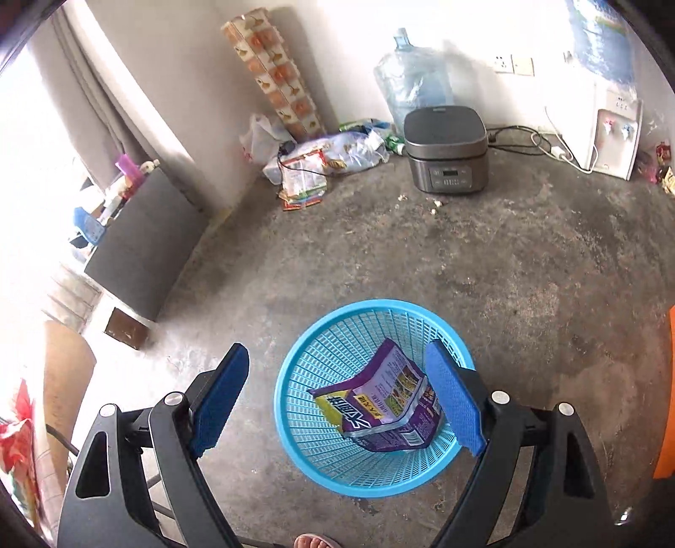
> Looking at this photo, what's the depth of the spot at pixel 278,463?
46.0 cm
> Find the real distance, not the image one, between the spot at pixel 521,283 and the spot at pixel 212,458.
87.7 cm
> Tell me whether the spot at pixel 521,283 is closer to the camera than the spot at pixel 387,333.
No
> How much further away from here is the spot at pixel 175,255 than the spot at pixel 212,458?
50.3 cm
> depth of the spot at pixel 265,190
112.0 cm
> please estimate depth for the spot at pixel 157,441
5.4 cm
